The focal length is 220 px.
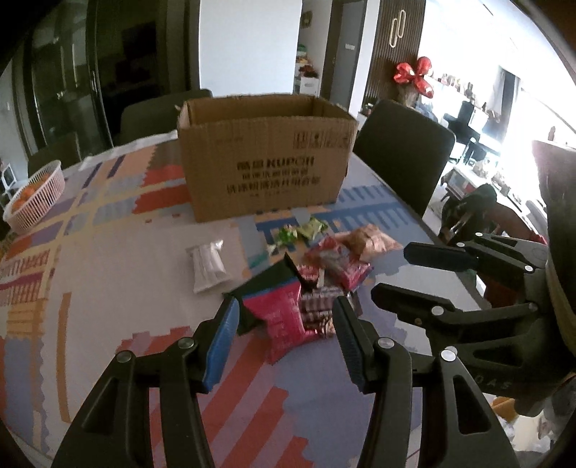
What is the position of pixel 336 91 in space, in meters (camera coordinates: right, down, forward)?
(0.786, -2.373, 2.776)

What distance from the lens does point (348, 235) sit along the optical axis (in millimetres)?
291

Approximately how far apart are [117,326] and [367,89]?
109.49 inches

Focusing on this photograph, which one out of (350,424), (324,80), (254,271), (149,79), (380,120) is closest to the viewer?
(350,424)

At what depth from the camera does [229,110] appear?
1.031ft

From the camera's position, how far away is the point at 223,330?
88 mm

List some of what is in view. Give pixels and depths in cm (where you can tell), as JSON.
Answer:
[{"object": "open cardboard box", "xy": [266, 158], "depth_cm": 26.0}, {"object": "pink basket", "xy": [36, 196]}, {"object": "white packet", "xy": [208, 262], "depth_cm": 23.8}, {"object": "worktop", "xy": [119, 259], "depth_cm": 25.5}]

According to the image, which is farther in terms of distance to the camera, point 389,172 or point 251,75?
point 251,75

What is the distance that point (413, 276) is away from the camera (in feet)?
0.91

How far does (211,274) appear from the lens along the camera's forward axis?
0.770 feet

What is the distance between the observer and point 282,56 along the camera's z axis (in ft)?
3.29

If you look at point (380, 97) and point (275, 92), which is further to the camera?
point (380, 97)

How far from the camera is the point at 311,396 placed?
17.5 centimetres

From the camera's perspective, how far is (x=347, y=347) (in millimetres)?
86

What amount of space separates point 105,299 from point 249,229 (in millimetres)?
229

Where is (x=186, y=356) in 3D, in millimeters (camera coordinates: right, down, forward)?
(-36, 40, 67)

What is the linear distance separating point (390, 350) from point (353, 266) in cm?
19.6

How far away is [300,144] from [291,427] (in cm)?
31.2
